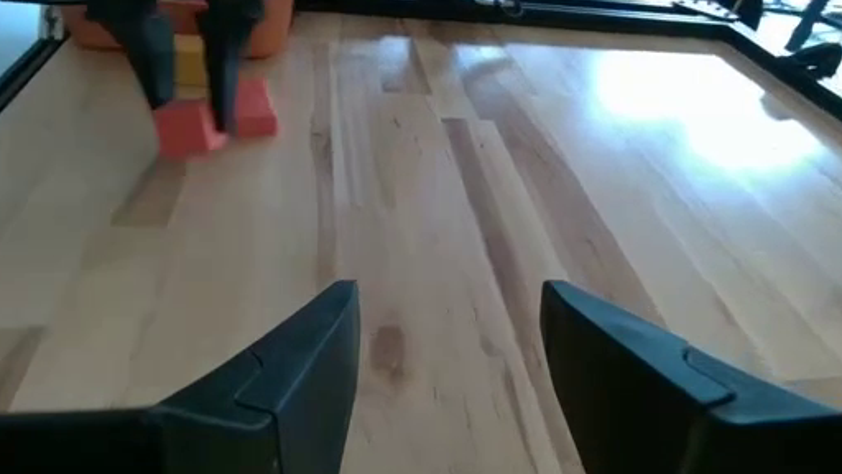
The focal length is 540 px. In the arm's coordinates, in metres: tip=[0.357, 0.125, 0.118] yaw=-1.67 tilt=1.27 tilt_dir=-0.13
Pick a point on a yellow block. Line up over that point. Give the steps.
Yellow block: at (189, 61)
Where the gripper would land: below the image
Error right in the image ≈ -0.171 m
Error up in the image ≈ 0.321 m
Image right, in the arm's axes = (cos(yaw), sin(yaw)) = (cos(-1.67), sin(-1.67)) = (-0.099, -0.995)
Image up, in the arm's axes = (-sin(yaw), cos(yaw)) = (0.995, -0.099)
Move = error right * image right + error up * image up = -0.171 * (-0.099, -0.995) + 0.321 * (0.995, -0.099) = (0.336, 0.138) m
Target = tip + move = (0.357, 0.125) + (0.336, 0.138) = (0.693, 0.263) m
Length of the move = sqrt(0.336^2 + 0.138^2) = 0.363 m
Lined up to begin with (within 0.02 m)? 0.363 >= 0.02, so no
